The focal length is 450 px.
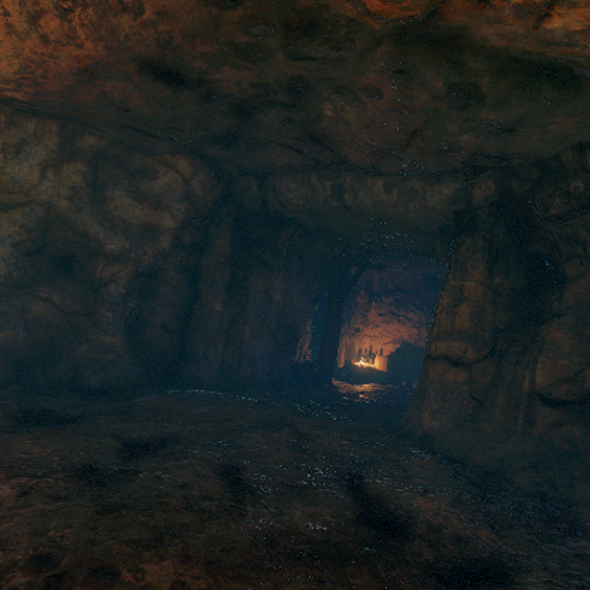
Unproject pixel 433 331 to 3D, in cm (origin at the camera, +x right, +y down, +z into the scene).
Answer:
(271, 69, 854)

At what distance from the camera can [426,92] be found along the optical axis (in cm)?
584

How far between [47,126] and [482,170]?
775 centimetres

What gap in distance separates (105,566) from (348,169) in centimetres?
802

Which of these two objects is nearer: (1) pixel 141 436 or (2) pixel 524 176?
(1) pixel 141 436

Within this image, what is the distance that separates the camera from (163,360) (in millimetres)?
11638

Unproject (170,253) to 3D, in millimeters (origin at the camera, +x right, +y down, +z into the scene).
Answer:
(-2849, -1009, 11157)

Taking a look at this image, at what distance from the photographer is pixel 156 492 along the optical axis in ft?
14.4

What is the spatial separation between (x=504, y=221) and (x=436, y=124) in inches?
96.2

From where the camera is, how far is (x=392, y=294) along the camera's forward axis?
62.1 feet

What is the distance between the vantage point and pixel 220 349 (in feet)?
37.7

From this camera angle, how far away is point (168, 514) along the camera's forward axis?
4011 mm

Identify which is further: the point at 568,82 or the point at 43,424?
the point at 43,424

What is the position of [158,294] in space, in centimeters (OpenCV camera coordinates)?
(-324, -4, 1155)

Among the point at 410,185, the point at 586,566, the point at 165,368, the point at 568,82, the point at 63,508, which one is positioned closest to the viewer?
the point at 63,508

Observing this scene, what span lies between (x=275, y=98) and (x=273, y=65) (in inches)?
49.0

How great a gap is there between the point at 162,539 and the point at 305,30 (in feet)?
16.2

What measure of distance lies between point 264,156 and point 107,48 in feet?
14.1

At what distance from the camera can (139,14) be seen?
5029 mm

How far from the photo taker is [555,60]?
4312 mm

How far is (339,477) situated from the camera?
5.95 meters

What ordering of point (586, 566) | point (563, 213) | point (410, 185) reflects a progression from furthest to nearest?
point (410, 185)
point (563, 213)
point (586, 566)
